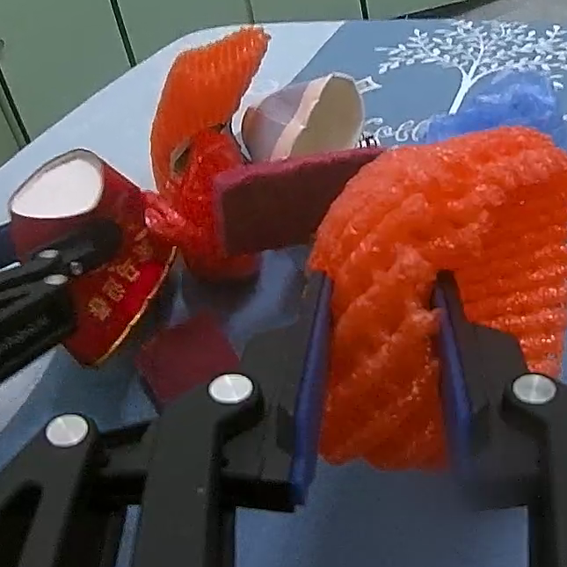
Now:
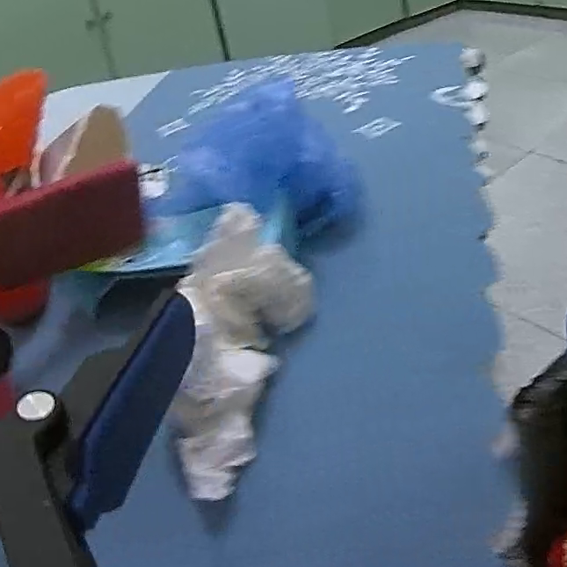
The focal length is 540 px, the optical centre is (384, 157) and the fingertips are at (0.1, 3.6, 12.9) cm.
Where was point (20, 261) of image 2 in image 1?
[256, 227]
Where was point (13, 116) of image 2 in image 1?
[232, 72]
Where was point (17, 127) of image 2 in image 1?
[234, 82]
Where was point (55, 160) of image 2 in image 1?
[274, 121]
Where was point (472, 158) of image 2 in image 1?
out of view
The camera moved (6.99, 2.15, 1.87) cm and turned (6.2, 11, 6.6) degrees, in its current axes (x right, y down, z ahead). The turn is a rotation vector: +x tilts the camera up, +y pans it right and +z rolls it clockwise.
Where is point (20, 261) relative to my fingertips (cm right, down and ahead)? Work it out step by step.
Same point in image 1: (256, 227)
Lens distortion: too large to triangulate
Depth by eye ≈ 18.6 cm
Right of the camera ≈ -15.3 cm
Down from the camera ≈ 4.4 cm
Offset = (right, down, depth) − fingertips = (-15.3, 4.4, 18.6) − (0.1, 3.6, 12.9) = (-15.4, 0.8, 5.7) cm
Between the fingers? no
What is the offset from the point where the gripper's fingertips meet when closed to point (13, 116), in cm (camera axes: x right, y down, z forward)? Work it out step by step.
Same point in image 1: (232, 72)
Lens distortion: too large to triangulate
Depth by eye ≈ 25.2 cm
Right of the camera ≈ -21.0 cm
Down from the camera ≈ -2.3 cm
Offset = (right, down, depth) − fingertips = (-21.0, -2.3, 25.2) − (0.1, 3.6, 12.9) = (-21.1, -5.9, 12.3) cm
Between the fingers? no
